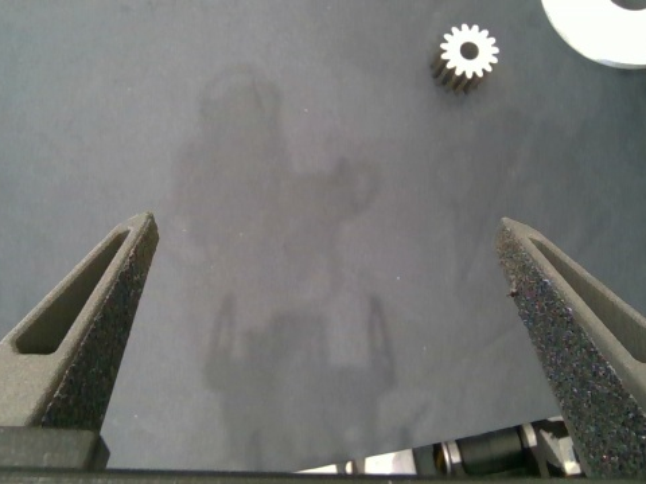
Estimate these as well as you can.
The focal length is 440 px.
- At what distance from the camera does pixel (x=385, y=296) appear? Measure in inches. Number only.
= 13.0
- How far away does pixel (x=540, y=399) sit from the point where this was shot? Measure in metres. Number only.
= 0.330
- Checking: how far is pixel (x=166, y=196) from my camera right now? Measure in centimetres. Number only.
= 32.4
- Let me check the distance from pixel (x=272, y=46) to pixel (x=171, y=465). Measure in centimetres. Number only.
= 32.6
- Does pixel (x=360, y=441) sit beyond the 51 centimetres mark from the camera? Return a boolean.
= False
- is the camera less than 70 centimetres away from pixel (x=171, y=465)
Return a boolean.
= True
